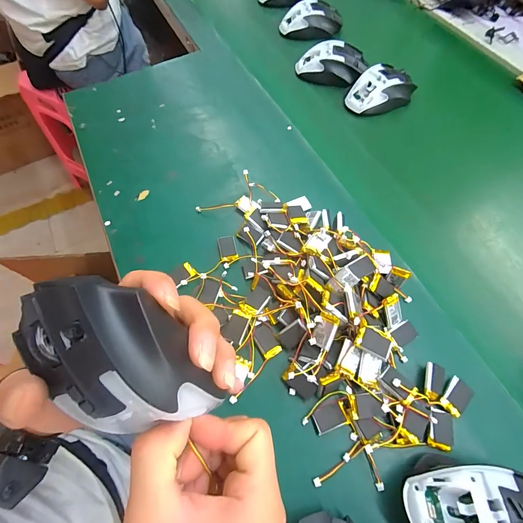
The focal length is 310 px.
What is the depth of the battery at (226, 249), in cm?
36.4
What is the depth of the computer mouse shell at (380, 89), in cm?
47.6
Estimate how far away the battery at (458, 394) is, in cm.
27.9
